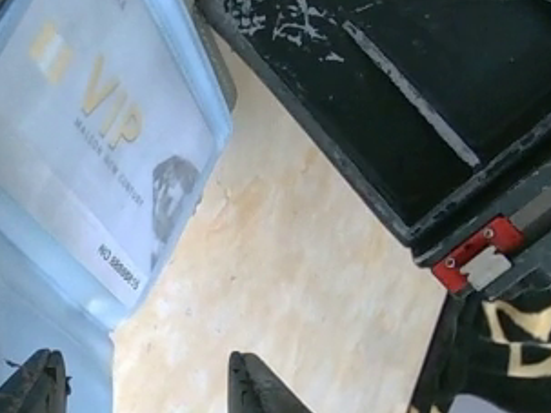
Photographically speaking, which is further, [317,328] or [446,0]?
[317,328]

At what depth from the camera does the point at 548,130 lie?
0.183 m

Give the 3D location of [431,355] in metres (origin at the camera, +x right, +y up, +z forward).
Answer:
(0.126, -0.124, 0.671)

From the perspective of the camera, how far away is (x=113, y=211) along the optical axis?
18.1cm

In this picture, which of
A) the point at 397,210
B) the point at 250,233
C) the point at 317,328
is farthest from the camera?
the point at 317,328

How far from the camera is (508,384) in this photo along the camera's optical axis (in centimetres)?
75.6

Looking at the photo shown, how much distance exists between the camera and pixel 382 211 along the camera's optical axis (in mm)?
190

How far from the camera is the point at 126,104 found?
0.579ft

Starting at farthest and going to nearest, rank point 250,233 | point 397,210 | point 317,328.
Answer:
point 317,328
point 250,233
point 397,210

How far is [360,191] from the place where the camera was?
0.192m

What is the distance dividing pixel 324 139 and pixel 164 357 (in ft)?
0.324

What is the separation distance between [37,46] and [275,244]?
0.572ft

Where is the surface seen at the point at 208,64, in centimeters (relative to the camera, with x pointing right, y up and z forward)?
(-1.8, 3.7, 20.8)

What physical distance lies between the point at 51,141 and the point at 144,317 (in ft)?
0.300

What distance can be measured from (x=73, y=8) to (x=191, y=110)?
55mm

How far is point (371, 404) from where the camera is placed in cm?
54.4

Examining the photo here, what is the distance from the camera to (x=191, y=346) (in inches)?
10.53

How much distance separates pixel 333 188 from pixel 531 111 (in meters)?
0.166

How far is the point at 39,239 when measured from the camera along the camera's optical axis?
0.159 meters

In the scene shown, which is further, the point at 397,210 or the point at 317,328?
the point at 317,328

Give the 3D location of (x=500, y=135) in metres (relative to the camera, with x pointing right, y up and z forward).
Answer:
(0.050, 0.016, 0.192)

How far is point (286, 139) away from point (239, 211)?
0.036m
